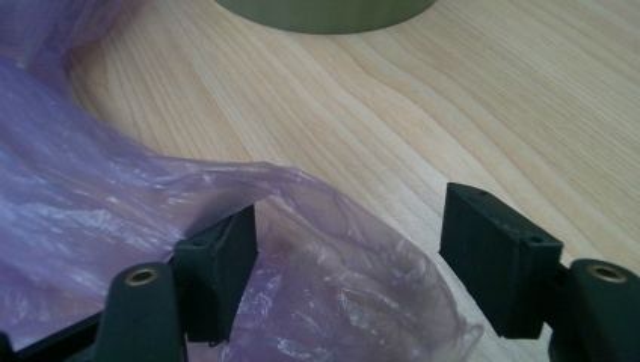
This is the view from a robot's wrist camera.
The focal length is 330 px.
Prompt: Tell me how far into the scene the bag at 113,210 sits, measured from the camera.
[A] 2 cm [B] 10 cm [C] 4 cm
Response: B

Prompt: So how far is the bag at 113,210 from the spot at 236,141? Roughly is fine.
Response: 5 cm

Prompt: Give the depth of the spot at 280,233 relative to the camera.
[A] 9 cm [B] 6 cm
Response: A

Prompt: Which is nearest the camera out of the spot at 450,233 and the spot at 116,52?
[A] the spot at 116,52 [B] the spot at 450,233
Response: B

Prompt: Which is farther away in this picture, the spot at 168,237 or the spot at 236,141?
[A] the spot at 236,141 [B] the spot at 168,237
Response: A

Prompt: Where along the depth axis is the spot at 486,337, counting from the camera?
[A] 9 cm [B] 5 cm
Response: A

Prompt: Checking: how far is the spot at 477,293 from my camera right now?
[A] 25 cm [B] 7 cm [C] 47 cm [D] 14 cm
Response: B

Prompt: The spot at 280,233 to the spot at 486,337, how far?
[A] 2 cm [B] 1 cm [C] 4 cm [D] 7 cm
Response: D

